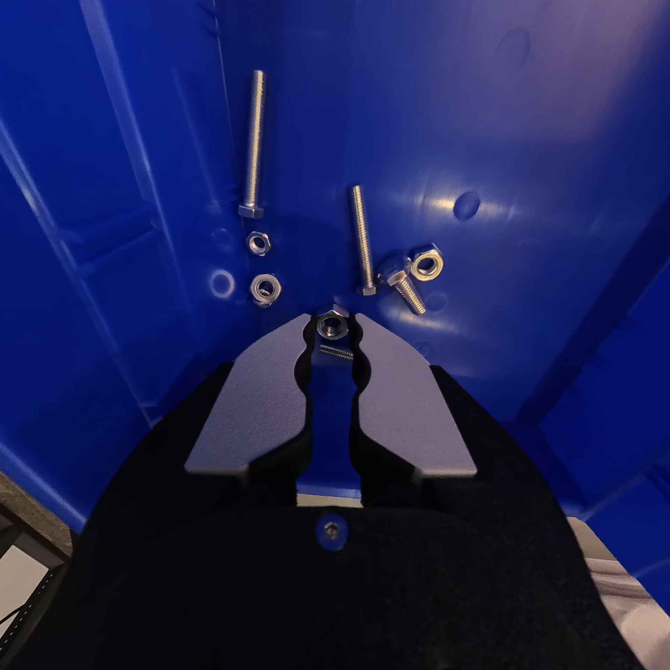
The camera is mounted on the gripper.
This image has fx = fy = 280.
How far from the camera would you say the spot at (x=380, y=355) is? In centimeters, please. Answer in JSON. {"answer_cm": 10.0}
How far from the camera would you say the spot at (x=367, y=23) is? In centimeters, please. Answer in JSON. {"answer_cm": 8.5}
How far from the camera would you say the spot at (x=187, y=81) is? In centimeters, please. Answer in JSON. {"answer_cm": 7.8}
